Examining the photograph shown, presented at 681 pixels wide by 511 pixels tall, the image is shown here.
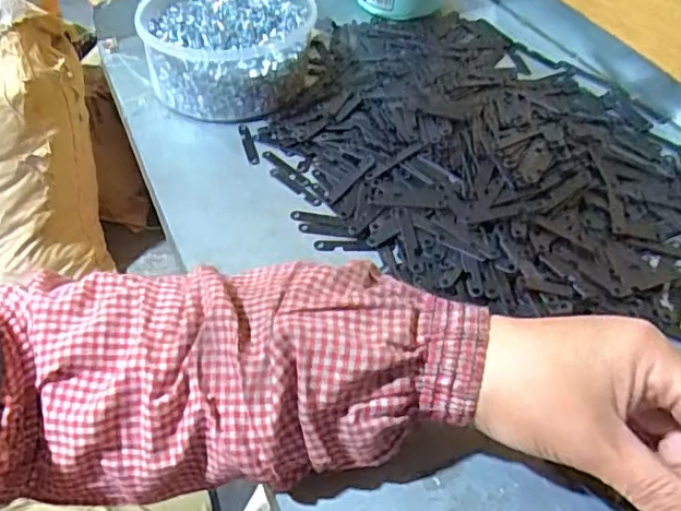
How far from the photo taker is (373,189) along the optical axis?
0.46m

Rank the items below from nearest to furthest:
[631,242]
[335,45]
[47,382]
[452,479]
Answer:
[47,382], [452,479], [631,242], [335,45]

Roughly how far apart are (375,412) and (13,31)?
105.7cm

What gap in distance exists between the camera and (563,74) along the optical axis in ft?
1.93

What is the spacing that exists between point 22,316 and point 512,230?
0.970 feet

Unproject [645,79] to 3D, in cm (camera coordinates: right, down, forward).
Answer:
(24.9, -14.9, 57.3)

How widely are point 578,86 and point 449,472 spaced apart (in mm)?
376

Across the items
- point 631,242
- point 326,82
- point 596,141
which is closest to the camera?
point 631,242

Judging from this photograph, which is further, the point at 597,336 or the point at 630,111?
the point at 630,111

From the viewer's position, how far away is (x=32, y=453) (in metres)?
0.28

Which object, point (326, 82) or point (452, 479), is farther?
point (326, 82)

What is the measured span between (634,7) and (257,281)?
4.822ft

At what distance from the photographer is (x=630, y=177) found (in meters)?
0.48

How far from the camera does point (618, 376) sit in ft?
0.92

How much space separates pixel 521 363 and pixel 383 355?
57 millimetres

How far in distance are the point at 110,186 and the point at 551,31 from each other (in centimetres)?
125.7

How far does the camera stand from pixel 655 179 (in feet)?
1.59

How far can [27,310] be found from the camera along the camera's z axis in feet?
0.94

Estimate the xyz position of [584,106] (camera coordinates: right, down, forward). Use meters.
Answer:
(0.190, -0.120, 0.541)

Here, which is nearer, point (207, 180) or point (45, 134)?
point (207, 180)

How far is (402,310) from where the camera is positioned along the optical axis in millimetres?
291

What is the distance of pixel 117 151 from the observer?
151.6 cm

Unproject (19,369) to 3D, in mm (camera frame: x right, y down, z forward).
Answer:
(-150, 53, 275)
